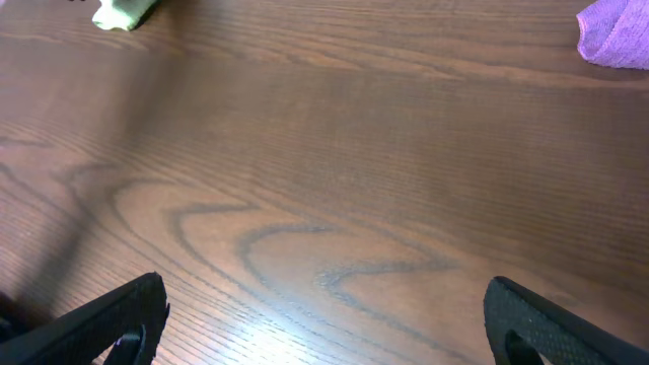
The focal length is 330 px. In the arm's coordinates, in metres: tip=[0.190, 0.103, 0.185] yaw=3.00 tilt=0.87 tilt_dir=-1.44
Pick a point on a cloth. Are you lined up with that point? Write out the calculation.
Cloth: pixel (614, 20)
Spot straight below the gripper: (393, 314)
Error right in the image ≈ 0.200 m
Error up in the image ≈ 0.226 m
Image right, in the arm's axes = (cos(yaw), sin(yaw)) = (cos(3.00), sin(3.00)) = (-0.990, 0.141)
Image up, in the arm's axes = (-sin(yaw), cos(yaw)) = (-0.141, -0.990)
Move = error right × image right + error up × image up = 0.200 × (-0.990, 0.141) + 0.226 × (-0.141, -0.990) = (-0.230, -0.196) m
Goal = tip + move = (0.190, 0.103) + (-0.230, -0.196) = (-0.040, -0.093) m
Length of the move = √((-0.230)² + (-0.196)²) = 0.302 m
Lined up (within 0.02 m)? 0.302 ≥ 0.02, so no
